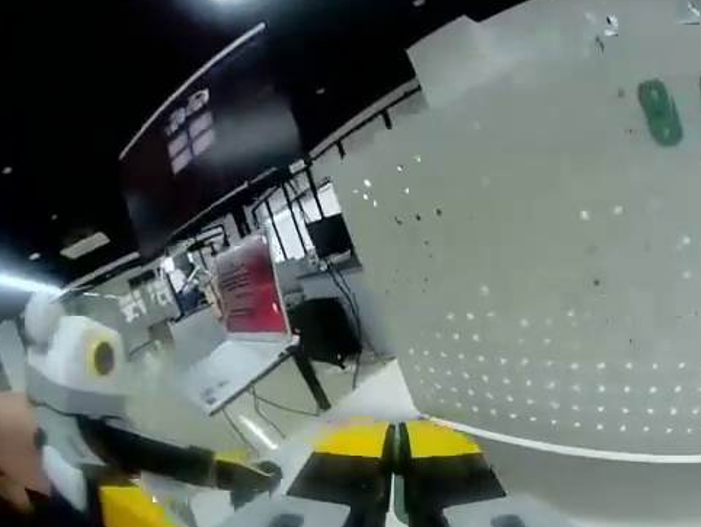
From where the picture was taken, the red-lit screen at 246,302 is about seven hundred forty-four millimetres away.
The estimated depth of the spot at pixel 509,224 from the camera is two hundred nineteen millimetres.
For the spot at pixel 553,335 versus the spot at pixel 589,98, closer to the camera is the spot at pixel 589,98.
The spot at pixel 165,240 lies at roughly six hundred eighty-five millimetres from the camera.
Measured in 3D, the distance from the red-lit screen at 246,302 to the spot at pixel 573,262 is seven hundred eleven millimetres.
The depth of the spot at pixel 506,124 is one hundred ninety millimetres.
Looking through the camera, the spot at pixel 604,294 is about one hundred seventy-one millimetres away.
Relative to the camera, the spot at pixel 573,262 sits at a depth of one hundred eighty-five millimetres.
